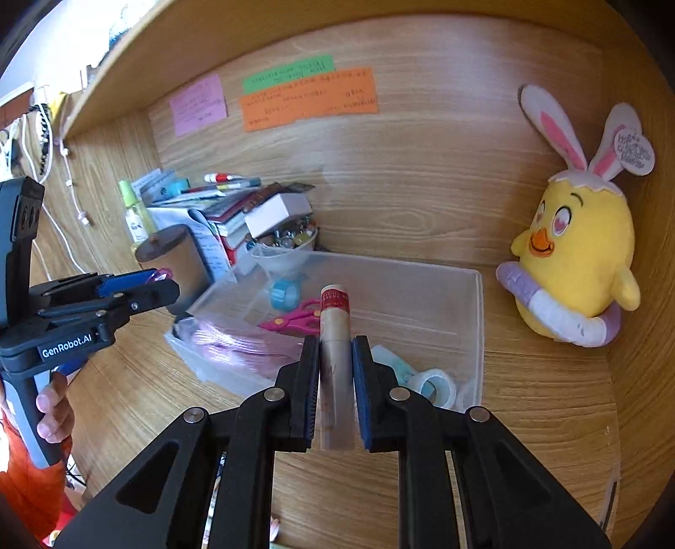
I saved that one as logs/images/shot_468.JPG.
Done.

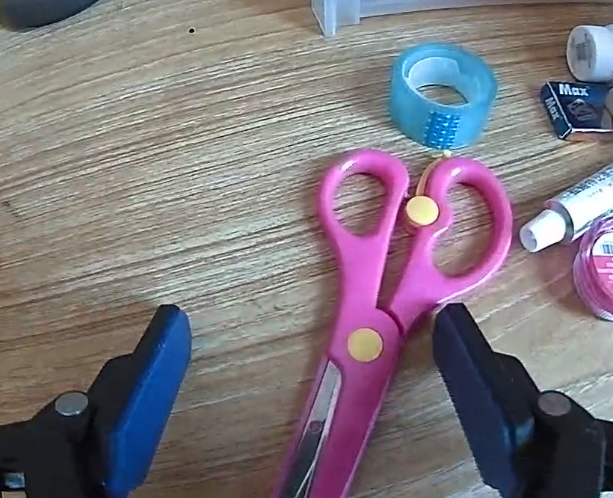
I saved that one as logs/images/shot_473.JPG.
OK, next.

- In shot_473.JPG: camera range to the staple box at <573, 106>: 6.1 inches
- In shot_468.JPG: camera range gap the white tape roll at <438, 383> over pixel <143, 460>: 5.4 inches
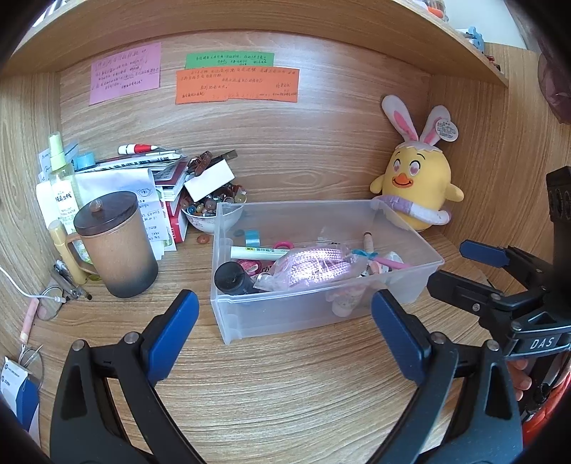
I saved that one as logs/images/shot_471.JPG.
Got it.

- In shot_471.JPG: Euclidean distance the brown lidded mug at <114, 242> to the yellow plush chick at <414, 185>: 17.8 inches
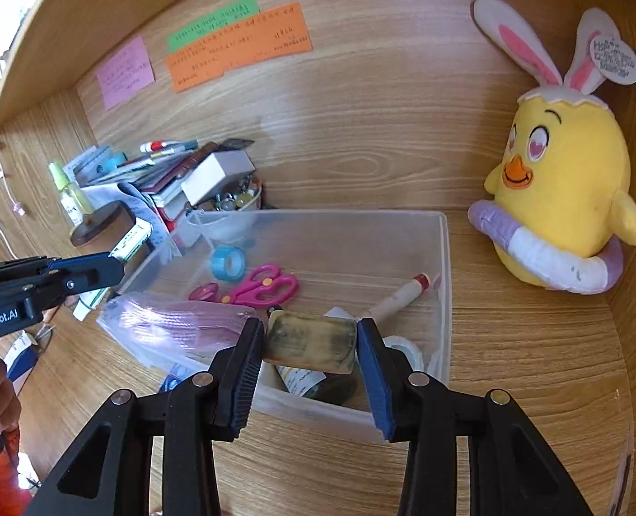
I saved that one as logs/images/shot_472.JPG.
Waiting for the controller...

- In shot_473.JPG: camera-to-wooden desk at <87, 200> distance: 6.0 inches
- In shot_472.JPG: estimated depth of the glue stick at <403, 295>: 8.6 inches
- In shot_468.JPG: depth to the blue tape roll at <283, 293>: 11.7 inches
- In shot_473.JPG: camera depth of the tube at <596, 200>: 5.0 inches
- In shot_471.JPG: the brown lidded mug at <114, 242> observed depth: 7.1 inches
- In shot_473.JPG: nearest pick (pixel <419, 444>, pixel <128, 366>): pixel <128, 366>
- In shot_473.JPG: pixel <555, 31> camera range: 7.4 inches
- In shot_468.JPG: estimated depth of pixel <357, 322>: 11.5 inches
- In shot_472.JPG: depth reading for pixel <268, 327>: 4.6 inches
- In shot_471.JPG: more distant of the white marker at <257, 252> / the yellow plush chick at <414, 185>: the yellow plush chick
